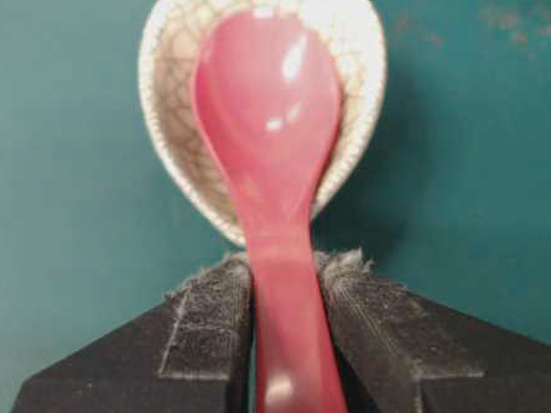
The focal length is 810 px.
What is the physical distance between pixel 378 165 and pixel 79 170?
8.2cm

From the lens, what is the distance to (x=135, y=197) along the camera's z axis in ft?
0.707

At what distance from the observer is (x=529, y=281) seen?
0.674 feet

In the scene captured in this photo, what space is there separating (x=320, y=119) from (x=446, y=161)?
0.044m

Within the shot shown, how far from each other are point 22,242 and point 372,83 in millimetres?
98

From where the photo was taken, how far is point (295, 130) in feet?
0.646

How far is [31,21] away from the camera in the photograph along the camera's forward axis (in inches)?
9.74

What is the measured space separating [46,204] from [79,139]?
0.074 ft

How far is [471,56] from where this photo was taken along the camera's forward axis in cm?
24.2

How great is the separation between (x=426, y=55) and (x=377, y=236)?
64 millimetres

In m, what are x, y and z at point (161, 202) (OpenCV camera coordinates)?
(-0.031, -0.001, 0.215)

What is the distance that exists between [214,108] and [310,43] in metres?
0.031

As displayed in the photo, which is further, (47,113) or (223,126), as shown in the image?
(47,113)

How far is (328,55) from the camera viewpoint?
0.209 m

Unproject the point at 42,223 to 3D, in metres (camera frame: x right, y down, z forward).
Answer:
(-0.062, 0.004, 0.210)

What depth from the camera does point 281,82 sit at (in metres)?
0.205

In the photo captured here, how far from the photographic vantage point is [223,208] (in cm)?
19.2

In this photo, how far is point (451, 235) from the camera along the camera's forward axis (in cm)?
21.1

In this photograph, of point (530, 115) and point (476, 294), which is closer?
point (476, 294)

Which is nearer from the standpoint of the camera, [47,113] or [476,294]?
[476,294]

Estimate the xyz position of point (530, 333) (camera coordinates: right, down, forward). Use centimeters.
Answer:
(6.2, 3.1, 19.8)
